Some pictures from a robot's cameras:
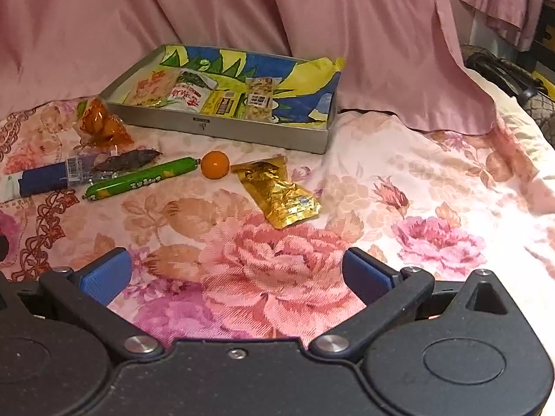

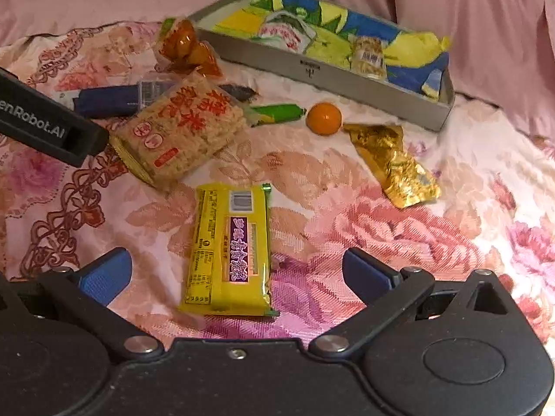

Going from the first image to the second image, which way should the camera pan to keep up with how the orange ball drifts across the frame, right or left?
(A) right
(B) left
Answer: (A)
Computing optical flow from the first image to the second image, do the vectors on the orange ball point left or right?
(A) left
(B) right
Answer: (B)
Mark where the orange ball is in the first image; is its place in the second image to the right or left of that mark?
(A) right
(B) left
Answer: (A)
